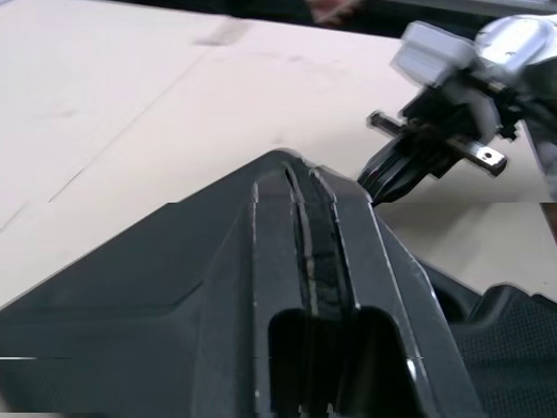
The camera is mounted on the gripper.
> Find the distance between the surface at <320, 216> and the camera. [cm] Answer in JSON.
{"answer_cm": 7.2}
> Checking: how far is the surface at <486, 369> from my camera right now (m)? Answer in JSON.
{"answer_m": 0.092}
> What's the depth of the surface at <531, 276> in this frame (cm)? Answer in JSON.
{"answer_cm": 29.5}
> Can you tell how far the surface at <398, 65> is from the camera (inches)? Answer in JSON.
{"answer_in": 11.2}
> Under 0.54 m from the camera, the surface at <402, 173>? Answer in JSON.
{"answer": true}
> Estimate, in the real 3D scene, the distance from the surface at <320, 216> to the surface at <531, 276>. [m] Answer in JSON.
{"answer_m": 0.286}
